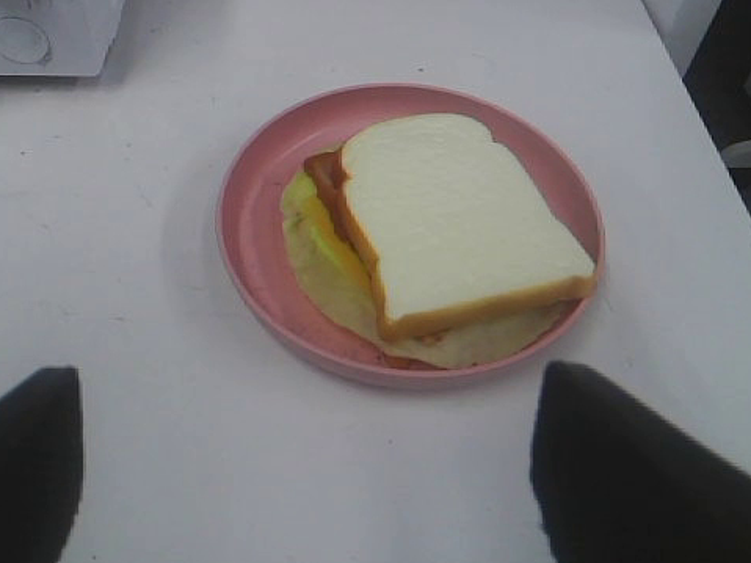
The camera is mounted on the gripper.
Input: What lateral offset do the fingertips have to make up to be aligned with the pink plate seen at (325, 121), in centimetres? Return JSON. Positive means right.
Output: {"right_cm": 1.9}
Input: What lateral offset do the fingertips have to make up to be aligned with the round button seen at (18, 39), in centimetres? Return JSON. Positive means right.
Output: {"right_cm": -17.4}
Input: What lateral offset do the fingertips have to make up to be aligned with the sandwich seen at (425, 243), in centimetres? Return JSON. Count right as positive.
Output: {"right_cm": 6.4}
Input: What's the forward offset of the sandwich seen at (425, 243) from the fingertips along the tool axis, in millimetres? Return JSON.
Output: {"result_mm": 255}
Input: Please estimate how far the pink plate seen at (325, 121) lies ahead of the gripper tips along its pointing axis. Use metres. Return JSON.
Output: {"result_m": 0.377}
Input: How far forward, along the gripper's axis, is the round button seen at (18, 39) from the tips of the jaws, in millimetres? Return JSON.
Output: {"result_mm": 405}
